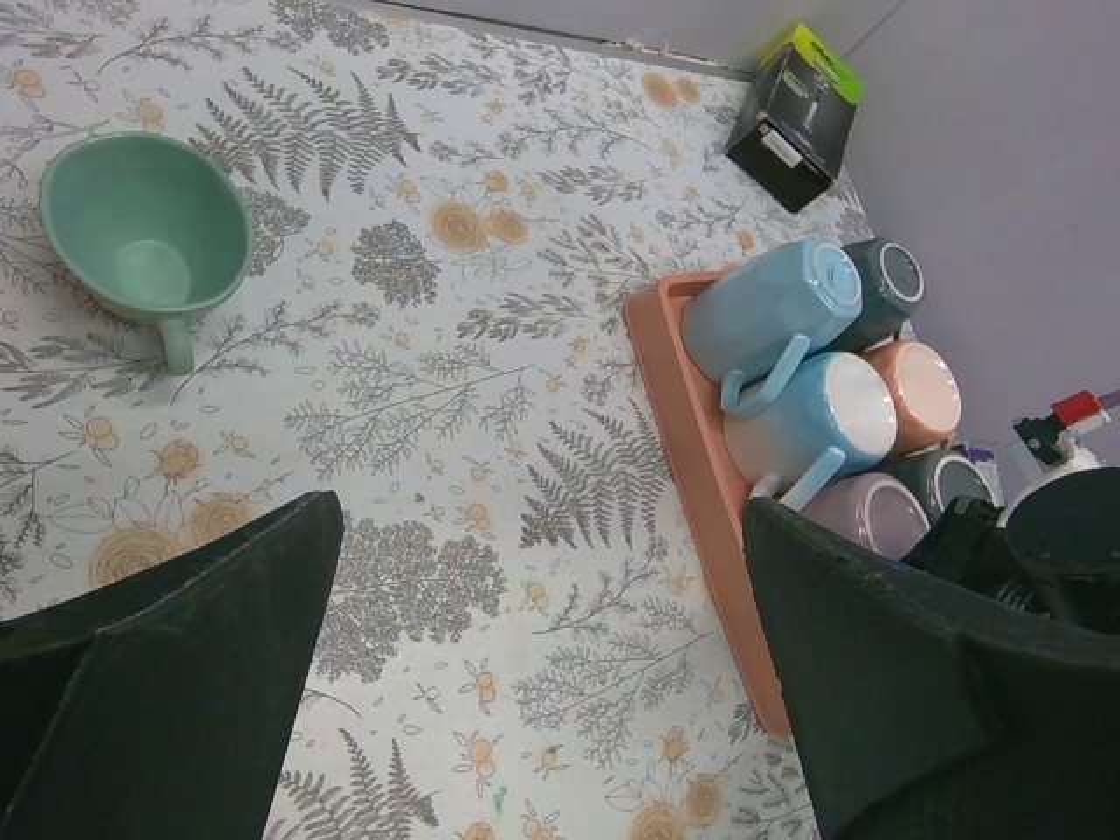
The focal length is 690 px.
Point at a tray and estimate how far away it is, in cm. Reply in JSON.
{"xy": [713, 490], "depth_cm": 47.2}
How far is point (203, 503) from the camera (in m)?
0.345
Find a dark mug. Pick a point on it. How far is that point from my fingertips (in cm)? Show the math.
Where the fingertips would meet: at (539, 509), depth ≈ 14.9 cm
Dark mug: at (893, 280), depth ≈ 48.8 cm
Forward = object depth − fingertip depth = 48.8 − 14.9 = 33.9 cm
Right of the fingertips ≈ 25.0 cm
Down from the fingertips ≈ -12.2 cm
Distance = √(forward² + right² + down²) = √(33.9² + 25.0² + (-12.2)²) = 43.9 cm
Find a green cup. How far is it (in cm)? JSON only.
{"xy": [146, 219], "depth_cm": 35.8}
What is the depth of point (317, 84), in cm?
45.7
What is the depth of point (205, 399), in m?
0.361
